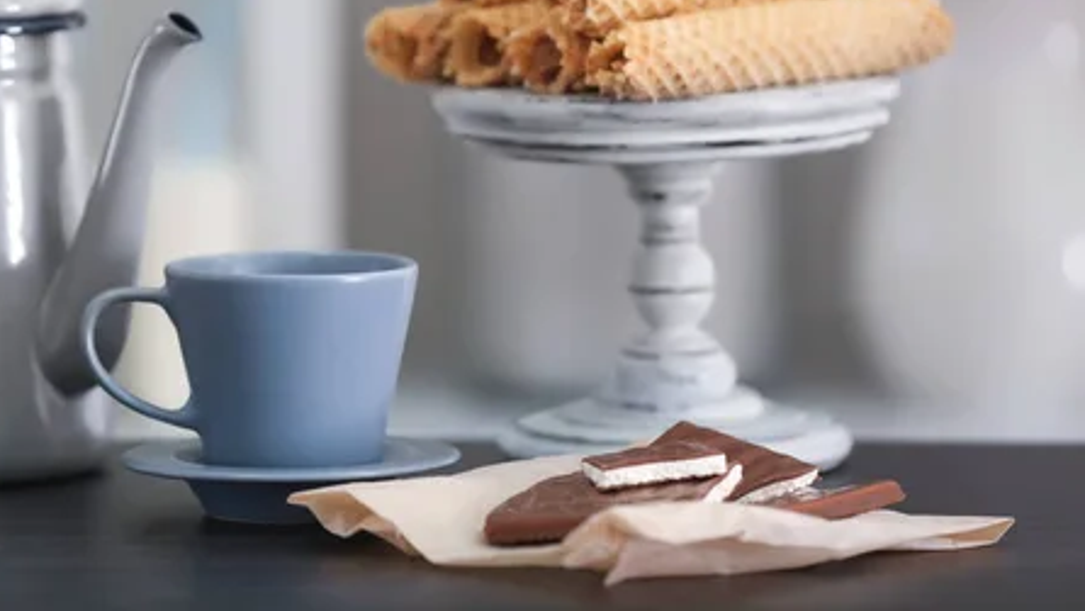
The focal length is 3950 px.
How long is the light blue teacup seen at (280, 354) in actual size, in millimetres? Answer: 121 millimetres.
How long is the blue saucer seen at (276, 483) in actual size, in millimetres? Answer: 130 millimetres.
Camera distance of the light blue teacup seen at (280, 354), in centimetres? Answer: 150.9 centimetres.
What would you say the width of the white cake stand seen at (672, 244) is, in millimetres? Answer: 181 millimetres.
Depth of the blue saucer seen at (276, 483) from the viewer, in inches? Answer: 59.3 inches.
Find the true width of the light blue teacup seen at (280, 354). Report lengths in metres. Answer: 0.081 metres.
